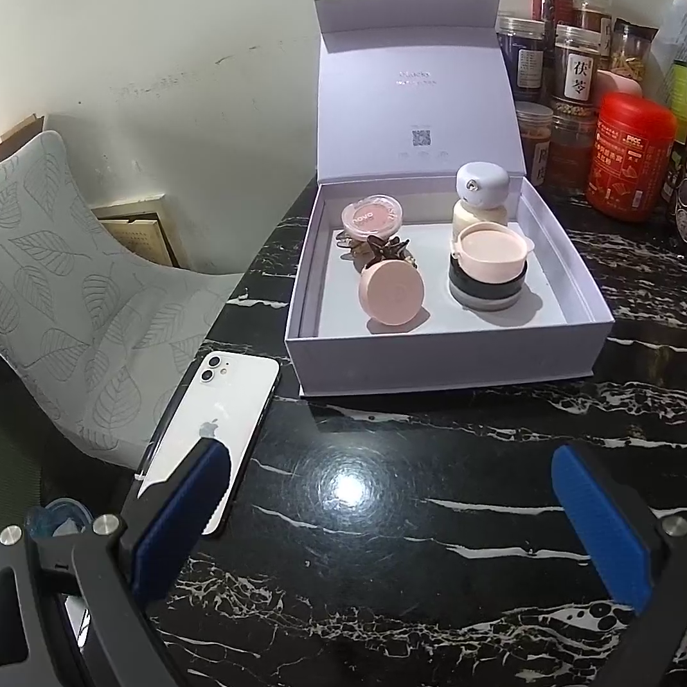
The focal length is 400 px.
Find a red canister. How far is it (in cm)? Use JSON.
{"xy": [635, 128], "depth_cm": 34.8}
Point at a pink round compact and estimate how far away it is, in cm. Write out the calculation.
Location: (389, 285)
Opposite edges: (358, 293), (423, 293)
Size in pixels = 423 - 358 = 65 px
True size: about 5.3 cm
Distance from the camera = focal length * true size / size in pixels = 400 * 5.3 / 65 = 32.6 cm
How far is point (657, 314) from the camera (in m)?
0.324
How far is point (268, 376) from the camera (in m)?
0.288
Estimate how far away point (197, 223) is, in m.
0.825
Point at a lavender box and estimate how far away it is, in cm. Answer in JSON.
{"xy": [414, 101], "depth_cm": 39.4}
